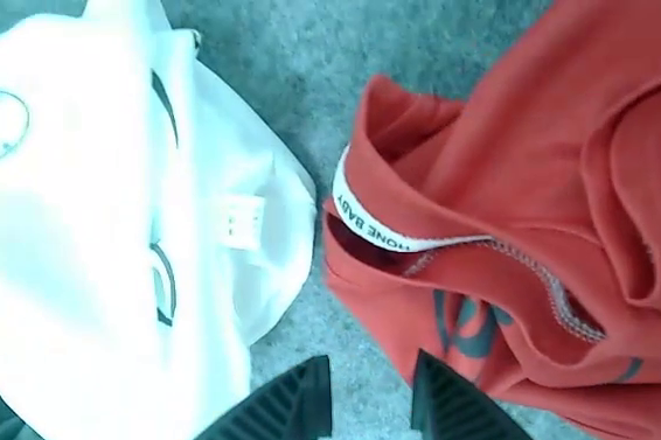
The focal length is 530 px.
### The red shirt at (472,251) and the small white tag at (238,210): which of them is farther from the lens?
The red shirt.

